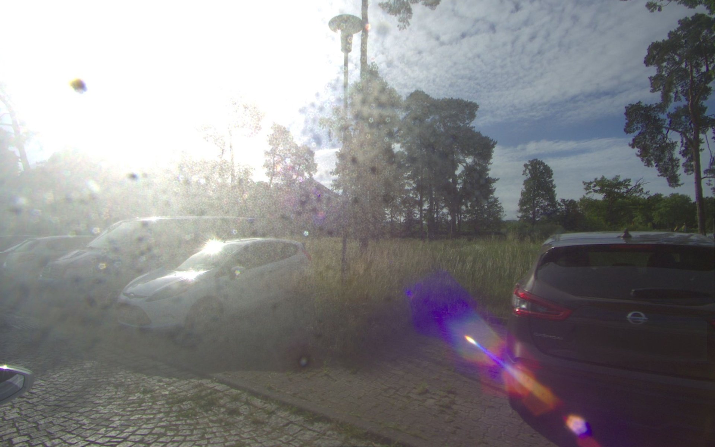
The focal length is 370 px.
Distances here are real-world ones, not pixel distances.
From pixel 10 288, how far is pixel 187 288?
8.83m

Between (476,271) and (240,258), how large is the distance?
5.84 m

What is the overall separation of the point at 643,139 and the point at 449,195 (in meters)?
24.3

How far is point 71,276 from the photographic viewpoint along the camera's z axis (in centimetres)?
672

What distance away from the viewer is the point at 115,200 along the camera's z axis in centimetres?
2755

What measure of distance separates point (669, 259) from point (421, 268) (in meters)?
5.23

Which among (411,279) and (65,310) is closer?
(411,279)

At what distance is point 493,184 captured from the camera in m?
46.6

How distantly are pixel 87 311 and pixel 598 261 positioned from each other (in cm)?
899

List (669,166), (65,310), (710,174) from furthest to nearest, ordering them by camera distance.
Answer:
(669,166) > (710,174) > (65,310)

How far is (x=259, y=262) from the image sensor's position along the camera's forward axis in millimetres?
7503

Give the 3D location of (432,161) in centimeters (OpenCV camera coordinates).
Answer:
(958, -844, 4682)

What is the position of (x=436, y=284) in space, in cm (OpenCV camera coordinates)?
(172, 115, 803)

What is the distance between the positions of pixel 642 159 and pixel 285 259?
43.6 m

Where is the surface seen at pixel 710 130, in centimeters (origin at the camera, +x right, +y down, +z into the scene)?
(3405, -925, 3528)

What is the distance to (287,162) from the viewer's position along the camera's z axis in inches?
2771

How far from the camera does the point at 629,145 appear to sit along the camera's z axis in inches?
1514

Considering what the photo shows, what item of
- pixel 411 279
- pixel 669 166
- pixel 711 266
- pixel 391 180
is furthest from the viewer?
pixel 391 180

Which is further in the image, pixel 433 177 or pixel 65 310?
pixel 433 177

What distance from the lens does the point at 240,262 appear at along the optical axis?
7.85m

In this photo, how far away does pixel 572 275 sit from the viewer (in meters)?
3.28

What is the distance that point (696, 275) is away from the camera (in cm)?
273

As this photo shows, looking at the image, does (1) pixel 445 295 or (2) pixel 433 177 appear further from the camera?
(2) pixel 433 177
